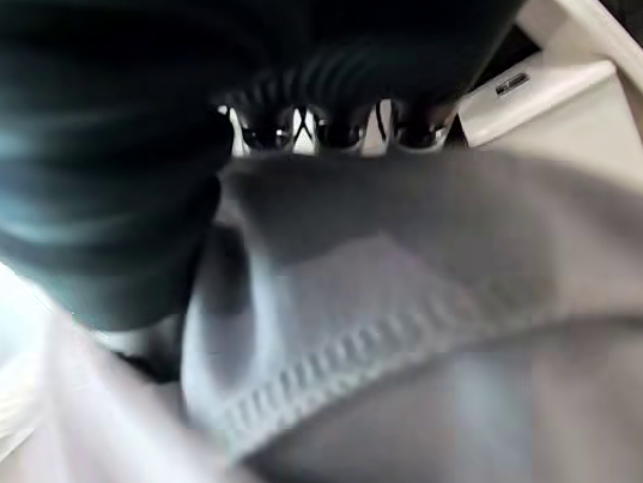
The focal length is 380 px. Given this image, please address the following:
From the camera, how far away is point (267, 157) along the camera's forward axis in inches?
4.22

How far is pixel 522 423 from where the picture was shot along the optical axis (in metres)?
0.076

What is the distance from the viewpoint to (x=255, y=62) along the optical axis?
0.205ft

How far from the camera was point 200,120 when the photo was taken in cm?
6.8

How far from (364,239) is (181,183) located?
0.145ft

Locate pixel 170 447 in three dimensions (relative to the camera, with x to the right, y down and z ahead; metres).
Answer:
(-0.038, 0.052, 0.088)

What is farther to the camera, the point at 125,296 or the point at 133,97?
the point at 125,296

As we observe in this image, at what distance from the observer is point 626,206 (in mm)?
102

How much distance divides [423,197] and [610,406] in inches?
2.31

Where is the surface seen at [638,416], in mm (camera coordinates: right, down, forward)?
(63, 35, 79)

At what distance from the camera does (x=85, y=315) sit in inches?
3.37

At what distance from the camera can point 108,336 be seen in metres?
0.102

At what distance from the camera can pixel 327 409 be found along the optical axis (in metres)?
0.076

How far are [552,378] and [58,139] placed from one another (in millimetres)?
99

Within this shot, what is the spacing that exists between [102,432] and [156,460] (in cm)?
2.7

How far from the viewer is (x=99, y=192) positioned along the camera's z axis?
0.201 feet

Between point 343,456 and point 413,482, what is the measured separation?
0.047 ft

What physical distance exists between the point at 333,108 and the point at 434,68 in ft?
0.073

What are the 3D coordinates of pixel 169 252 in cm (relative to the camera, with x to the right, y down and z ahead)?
(-3.3, 0.2, 7.9)

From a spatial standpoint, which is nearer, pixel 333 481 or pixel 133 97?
pixel 133 97

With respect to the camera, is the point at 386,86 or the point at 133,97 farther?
the point at 386,86
